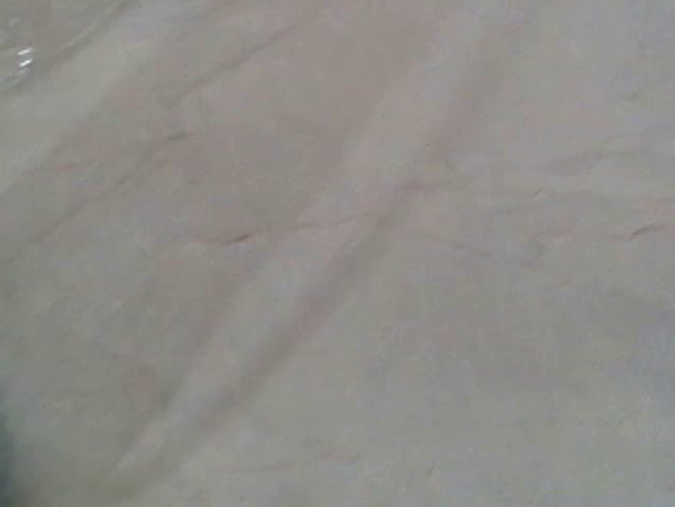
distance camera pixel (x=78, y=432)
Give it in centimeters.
27.3 centimeters
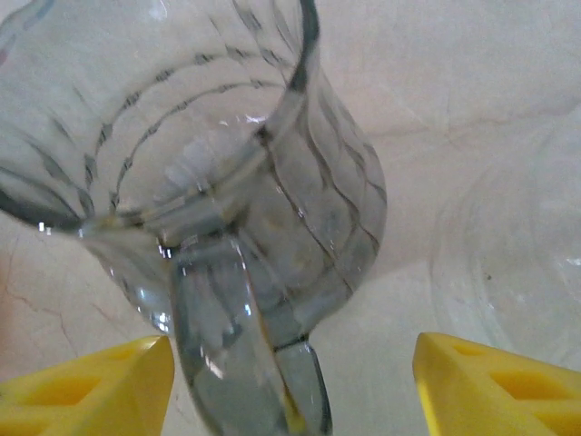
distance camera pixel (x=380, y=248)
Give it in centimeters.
14.2 centimeters
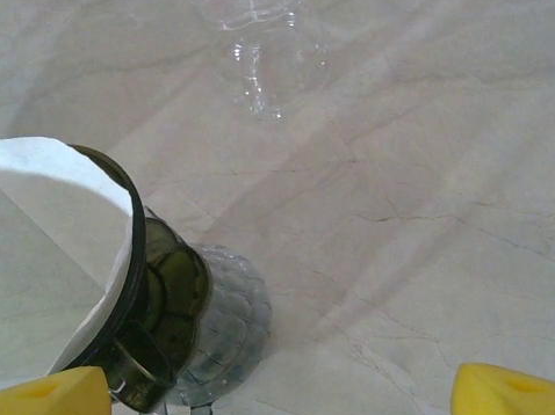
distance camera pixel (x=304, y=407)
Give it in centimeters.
28.6 centimeters
